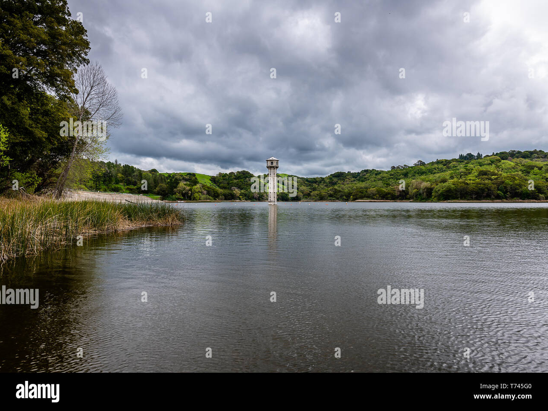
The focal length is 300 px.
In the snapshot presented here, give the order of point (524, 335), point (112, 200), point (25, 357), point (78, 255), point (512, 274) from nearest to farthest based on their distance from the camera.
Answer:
point (25, 357) < point (524, 335) < point (512, 274) < point (78, 255) < point (112, 200)

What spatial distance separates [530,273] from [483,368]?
9968 mm

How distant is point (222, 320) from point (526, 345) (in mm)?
6734

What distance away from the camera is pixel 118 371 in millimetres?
5244

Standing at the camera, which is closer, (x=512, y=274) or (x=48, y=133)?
(x=512, y=274)

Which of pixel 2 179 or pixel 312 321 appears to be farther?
pixel 2 179

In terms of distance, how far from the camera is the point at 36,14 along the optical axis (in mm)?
27574

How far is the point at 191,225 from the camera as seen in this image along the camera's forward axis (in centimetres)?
3709

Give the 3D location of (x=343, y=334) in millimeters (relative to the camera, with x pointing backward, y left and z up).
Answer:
(-6752, -1580, -2931)

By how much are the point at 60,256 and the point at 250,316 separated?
536 inches

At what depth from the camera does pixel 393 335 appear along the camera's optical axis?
6.78 meters

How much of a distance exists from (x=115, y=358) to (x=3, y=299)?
6472mm

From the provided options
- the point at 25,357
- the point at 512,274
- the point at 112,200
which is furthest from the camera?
the point at 112,200

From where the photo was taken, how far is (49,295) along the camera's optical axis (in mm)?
9565

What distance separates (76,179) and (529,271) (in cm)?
4816

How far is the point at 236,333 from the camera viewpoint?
22.3 ft

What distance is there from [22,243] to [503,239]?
31.4 metres

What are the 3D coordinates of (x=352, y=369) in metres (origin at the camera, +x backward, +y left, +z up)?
(-5.31, -1.40, -2.93)

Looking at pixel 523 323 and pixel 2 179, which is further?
pixel 2 179

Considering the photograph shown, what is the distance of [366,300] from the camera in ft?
30.3

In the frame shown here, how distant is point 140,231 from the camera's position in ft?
94.9

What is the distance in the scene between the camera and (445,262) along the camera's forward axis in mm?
14914

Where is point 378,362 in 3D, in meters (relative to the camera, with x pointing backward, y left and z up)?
(-5.54, -1.95, -2.93)
